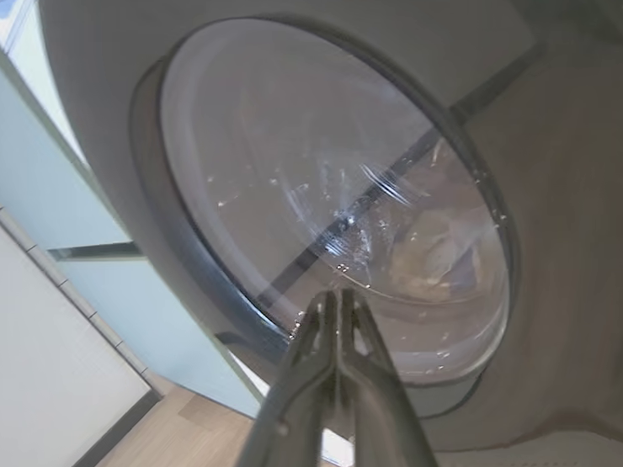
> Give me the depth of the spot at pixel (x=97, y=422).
40.7 in
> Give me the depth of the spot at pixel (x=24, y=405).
36.7 in
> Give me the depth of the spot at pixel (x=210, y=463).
32.9 in
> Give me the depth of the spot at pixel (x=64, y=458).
38.9 in
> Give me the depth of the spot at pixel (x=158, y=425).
40.4 in
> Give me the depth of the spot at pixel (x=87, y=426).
40.1 in
